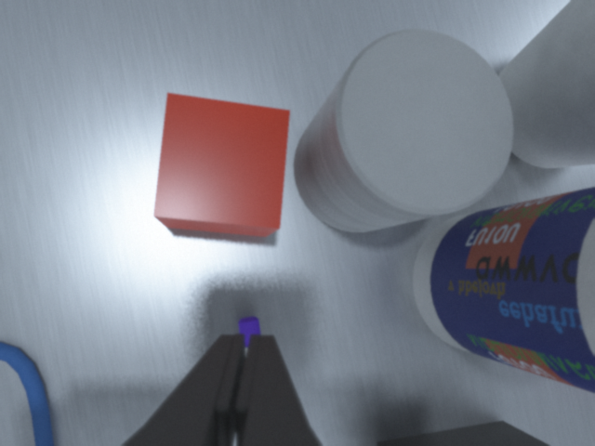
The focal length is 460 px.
closer: the point at [323, 325] or the cylinder at pixel [405, 134]	The cylinder at pixel [405, 134].
the cube at pixel [221, 166] depth from viewpoint	5 inches.
farther from viewpoint the point at [419, 233] vs the point at [226, 186]	The point at [419, 233].
the point at [228, 71] camera distance	7 inches.
the cube at pixel [221, 166] / the cylinder at pixel [405, 134] distance	2 inches.
